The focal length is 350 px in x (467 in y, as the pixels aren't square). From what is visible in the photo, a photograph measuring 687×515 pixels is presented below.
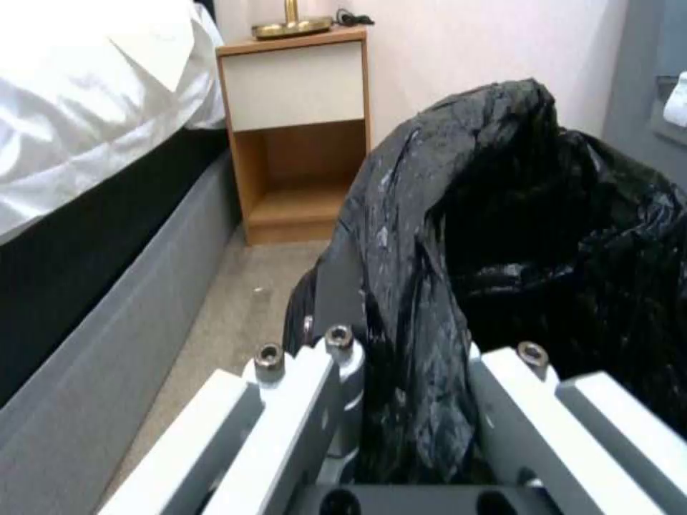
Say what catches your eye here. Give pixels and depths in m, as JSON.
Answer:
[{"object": "crinkled black bag", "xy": [544, 237], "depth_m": 0.194}]

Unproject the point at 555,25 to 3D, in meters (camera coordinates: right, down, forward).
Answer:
(0.695, -0.568, 1.127)

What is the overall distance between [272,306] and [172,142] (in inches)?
15.29

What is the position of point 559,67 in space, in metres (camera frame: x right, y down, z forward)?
(0.734, -0.483, 1.171)

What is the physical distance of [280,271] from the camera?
0.991 meters

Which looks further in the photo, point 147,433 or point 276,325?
point 276,325

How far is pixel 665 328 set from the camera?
0.181 meters

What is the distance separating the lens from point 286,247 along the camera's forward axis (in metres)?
1.078

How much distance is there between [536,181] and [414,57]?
1.126m

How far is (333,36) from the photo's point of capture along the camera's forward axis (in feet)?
2.869

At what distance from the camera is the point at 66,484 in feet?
1.621

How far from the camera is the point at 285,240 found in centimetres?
110.3

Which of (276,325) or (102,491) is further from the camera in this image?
(276,325)

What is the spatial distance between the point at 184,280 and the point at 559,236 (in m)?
0.795

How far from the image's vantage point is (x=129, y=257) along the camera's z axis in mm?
687

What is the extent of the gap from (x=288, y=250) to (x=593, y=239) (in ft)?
3.057

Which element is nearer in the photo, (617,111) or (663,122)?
(663,122)

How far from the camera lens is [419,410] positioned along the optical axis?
9.2 cm
